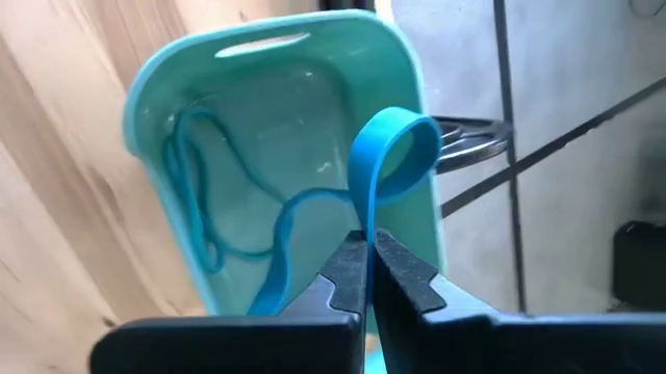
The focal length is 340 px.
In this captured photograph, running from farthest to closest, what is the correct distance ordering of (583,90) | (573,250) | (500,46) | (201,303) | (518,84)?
1. (573,250)
2. (583,90)
3. (518,84)
4. (500,46)
5. (201,303)

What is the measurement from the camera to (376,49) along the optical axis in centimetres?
13.4

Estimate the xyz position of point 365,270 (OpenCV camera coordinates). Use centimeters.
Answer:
(0.6, 1.9, 7.6)

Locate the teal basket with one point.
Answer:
[188,77]

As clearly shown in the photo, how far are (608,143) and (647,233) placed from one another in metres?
0.844

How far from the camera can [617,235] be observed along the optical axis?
251.7 centimetres

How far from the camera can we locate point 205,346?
3.4cm

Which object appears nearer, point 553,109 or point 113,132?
point 113,132

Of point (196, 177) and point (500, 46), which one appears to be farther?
point (500, 46)

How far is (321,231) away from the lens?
0.624ft

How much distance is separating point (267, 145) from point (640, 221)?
11.374 ft

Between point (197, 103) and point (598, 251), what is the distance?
9.953ft

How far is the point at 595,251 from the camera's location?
240.5cm

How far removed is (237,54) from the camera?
13.2cm

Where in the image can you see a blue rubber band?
[387,167]

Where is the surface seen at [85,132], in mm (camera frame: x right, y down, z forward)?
(-100, -22, 132)

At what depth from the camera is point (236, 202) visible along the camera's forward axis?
16.5 centimetres

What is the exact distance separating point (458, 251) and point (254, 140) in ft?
5.276

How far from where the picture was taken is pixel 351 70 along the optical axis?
0.158 m
